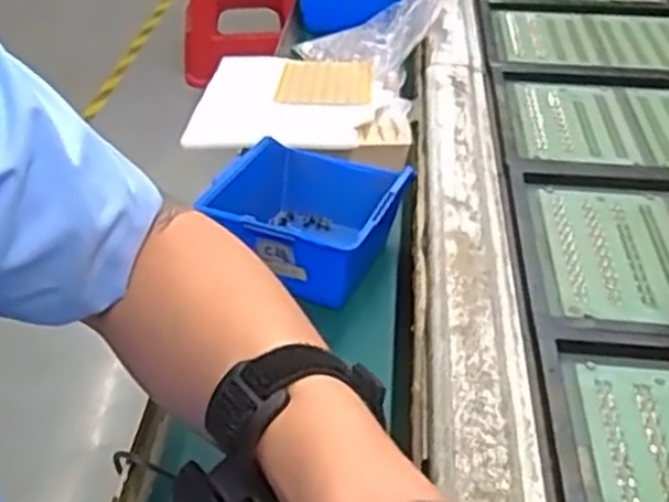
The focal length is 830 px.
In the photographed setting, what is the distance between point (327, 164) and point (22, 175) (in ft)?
1.20

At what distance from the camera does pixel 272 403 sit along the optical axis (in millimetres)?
290

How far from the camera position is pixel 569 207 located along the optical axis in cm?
57.8

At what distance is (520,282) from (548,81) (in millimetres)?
303

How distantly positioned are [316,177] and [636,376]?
303mm

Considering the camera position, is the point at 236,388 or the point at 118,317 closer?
the point at 236,388

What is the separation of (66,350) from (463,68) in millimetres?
1003

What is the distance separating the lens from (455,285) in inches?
19.19

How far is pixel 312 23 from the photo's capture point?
3.190 feet

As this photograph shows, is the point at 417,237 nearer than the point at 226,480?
No

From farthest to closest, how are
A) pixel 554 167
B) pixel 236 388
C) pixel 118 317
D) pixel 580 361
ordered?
1. pixel 554 167
2. pixel 580 361
3. pixel 118 317
4. pixel 236 388

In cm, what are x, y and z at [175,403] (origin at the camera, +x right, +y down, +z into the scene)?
(-7.1, 6.8, 37.3)

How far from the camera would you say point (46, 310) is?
0.37 meters

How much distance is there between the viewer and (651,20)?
0.86 m

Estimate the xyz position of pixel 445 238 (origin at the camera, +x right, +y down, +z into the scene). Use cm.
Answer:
(7.0, -0.8, 52.8)

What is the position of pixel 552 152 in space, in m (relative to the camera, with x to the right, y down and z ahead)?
(0.164, -0.074, 0.633)

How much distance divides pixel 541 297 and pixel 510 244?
2.21 inches

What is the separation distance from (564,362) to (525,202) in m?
0.16

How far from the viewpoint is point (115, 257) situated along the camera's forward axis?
368 mm

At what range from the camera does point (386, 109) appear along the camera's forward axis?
0.74 metres

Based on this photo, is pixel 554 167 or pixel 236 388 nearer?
pixel 236 388

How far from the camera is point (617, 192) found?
0.59m

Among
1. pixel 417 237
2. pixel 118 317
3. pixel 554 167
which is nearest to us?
pixel 118 317
